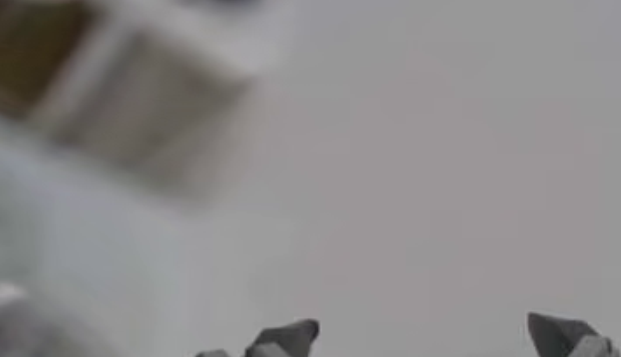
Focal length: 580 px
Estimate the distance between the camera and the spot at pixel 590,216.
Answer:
around 0.332 metres
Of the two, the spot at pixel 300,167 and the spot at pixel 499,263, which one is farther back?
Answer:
the spot at pixel 300,167
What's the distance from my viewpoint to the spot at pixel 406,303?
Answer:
around 0.355 metres
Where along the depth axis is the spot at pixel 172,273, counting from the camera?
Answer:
around 0.380 metres
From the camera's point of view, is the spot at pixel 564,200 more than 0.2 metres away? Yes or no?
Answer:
yes
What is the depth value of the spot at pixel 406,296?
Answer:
around 0.356 metres
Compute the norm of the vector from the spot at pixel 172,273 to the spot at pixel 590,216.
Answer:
around 0.264 metres
